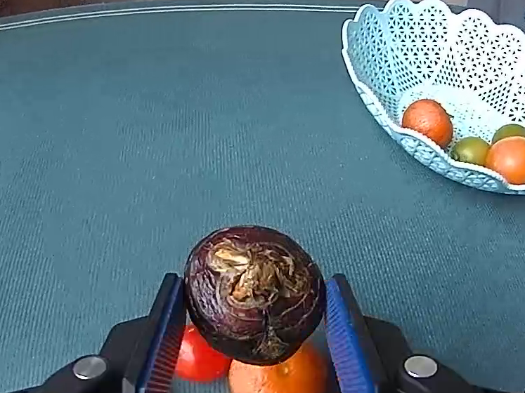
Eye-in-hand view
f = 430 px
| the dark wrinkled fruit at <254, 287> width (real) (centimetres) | 4 |
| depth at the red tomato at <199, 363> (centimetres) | 17 |
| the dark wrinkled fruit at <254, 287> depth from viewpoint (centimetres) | 11 |
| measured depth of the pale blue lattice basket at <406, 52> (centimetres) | 35 |
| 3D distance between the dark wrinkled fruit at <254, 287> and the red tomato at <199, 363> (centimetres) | 8 |
